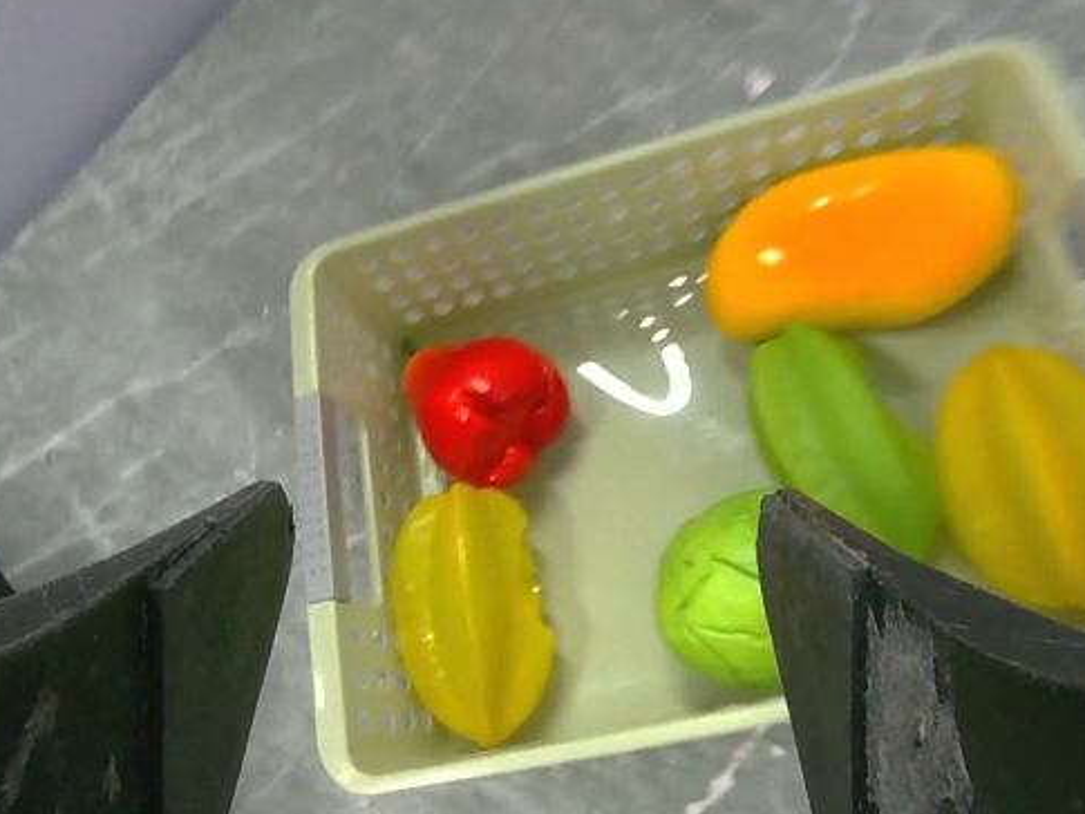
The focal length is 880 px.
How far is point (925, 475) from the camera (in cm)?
31.5
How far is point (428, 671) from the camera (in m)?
0.324
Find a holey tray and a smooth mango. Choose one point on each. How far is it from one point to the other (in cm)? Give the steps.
Holey tray: at (578, 258), depth ≈ 38.0 cm
Smooth mango: at (878, 240), depth ≈ 33.0 cm
Gap across the image ≈ 11.2 cm
Depth gap = 38.0 − 33.0 = 5.0 cm
Distance = √(gap across the image² + depth gap²) = √(11.2² + 5.0²) = 12.3 cm
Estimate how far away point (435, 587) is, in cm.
33.0
